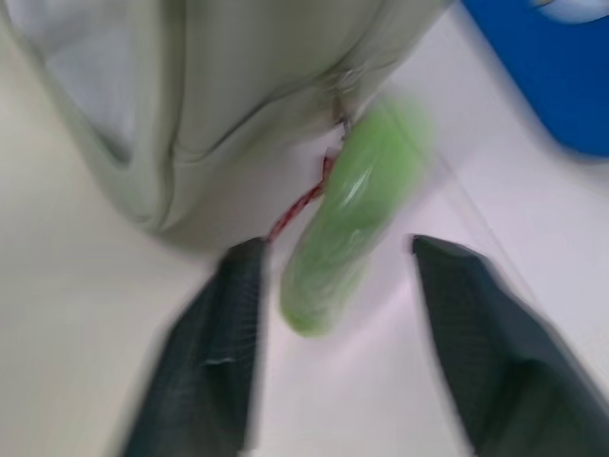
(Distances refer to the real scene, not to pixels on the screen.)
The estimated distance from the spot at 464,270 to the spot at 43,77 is 15.9 cm.
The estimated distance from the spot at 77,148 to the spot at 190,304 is 9.7 cm.
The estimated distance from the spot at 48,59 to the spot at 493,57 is 26.3 cm.
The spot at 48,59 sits 14.2 cm from the camera.
